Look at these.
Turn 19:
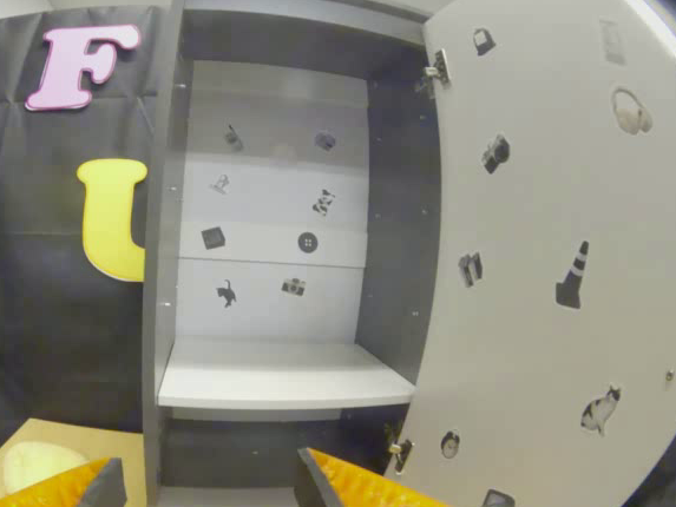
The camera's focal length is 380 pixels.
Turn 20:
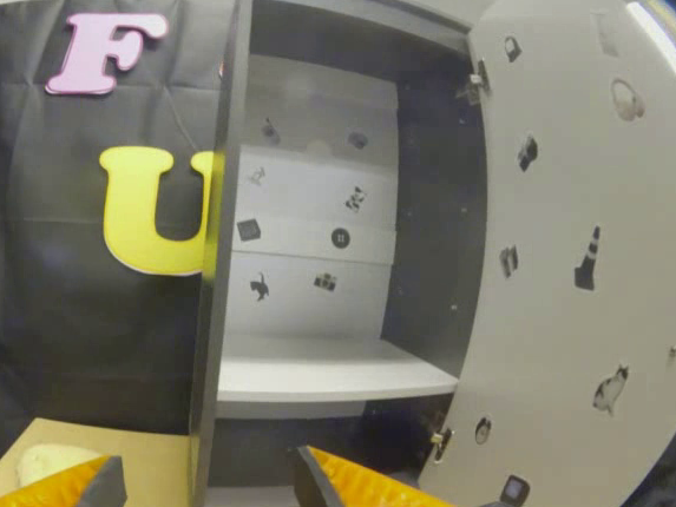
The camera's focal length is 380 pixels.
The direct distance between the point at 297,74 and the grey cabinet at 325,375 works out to 669 mm.
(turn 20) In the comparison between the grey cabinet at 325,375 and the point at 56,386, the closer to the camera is the grey cabinet at 325,375.
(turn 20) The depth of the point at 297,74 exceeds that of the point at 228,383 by 296 mm.
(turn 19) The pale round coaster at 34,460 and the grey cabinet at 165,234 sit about 564 mm from each other.
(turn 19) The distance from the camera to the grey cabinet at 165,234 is 433 mm.
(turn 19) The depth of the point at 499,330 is 387 mm.
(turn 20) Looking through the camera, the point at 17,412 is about 595 mm away.
